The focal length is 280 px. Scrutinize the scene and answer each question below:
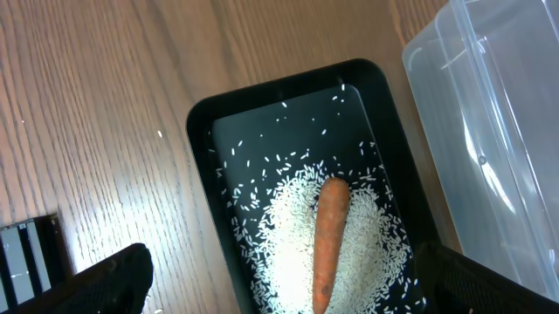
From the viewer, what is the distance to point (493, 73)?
0.33m

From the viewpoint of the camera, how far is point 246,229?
0.27 m

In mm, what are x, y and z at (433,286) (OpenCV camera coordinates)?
(47, 40, 87)

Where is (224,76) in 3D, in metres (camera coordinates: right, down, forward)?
(-0.057, -0.082, 0.285)

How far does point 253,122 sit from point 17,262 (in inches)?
9.04

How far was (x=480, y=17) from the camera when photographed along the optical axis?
298 millimetres

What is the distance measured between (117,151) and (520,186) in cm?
33.8

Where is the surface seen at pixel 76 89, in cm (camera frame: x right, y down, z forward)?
(-19.4, -6.5, 26.6)

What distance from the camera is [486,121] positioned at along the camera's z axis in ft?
0.71

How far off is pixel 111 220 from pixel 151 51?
0.17 metres

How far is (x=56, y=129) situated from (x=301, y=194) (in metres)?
0.24

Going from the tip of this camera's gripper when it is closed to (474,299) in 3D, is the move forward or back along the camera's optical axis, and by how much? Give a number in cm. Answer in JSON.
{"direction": "back", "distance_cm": 2.7}

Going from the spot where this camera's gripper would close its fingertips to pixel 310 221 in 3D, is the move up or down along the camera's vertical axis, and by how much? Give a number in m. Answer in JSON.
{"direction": "down", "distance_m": 0.029}

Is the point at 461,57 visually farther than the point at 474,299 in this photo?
Yes

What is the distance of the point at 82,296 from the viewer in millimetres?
64

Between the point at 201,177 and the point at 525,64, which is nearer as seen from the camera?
the point at 201,177

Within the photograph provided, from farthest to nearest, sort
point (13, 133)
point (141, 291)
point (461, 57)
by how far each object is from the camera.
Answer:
point (13, 133) → point (461, 57) → point (141, 291)

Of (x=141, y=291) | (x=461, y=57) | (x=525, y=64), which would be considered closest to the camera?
(x=141, y=291)

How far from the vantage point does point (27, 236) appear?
23.3 centimetres

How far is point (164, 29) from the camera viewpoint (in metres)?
0.28

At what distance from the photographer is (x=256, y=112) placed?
0.28 meters

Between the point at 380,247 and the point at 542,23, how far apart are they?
26.5 centimetres

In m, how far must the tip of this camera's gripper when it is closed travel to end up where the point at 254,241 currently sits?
0.18

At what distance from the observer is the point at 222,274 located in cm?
26.6

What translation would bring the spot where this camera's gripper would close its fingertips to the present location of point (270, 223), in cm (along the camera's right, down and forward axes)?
(-1.0, 3.0, 17.9)

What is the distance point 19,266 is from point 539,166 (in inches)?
20.10
